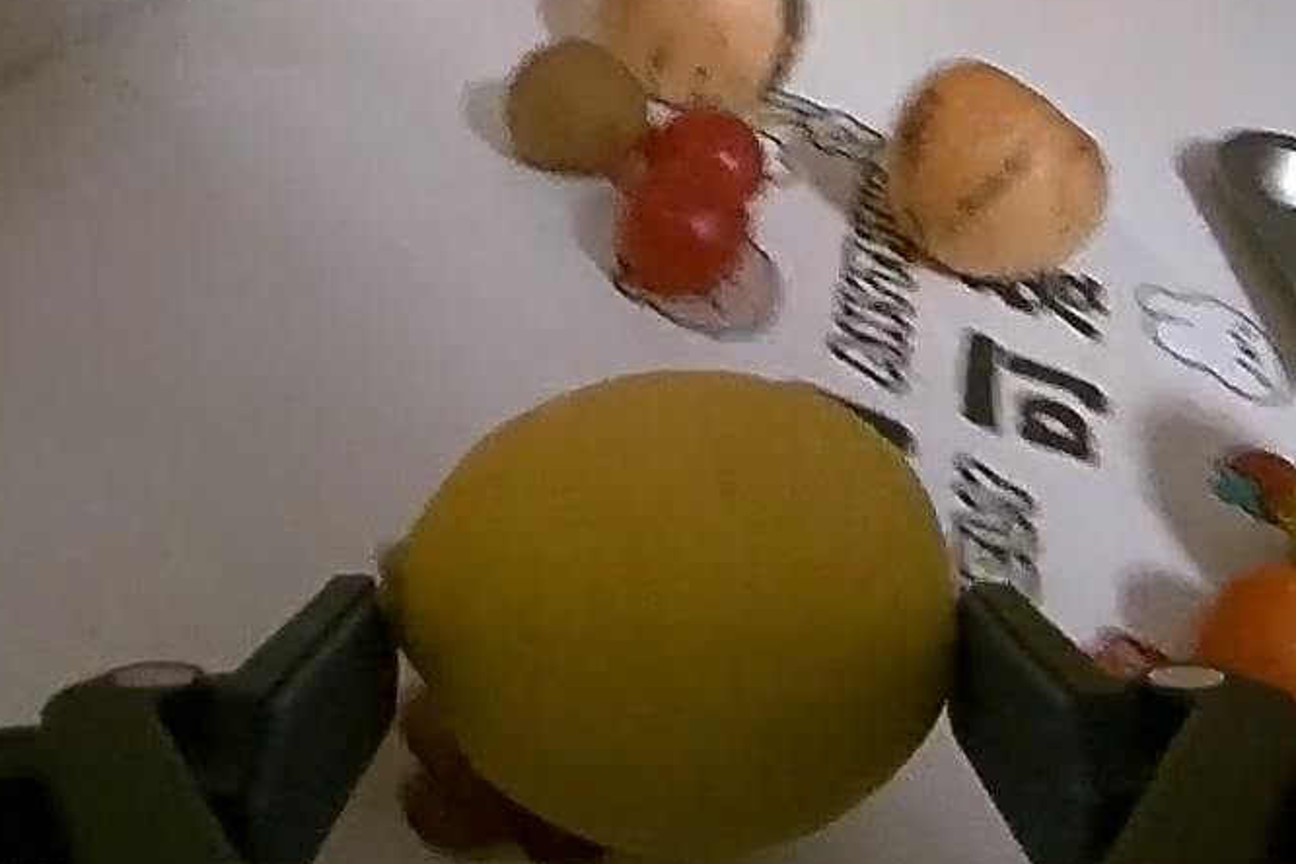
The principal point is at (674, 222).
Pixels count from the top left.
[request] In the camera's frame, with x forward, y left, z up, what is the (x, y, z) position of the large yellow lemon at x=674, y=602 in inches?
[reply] (5.2, 0.0, -1.3)
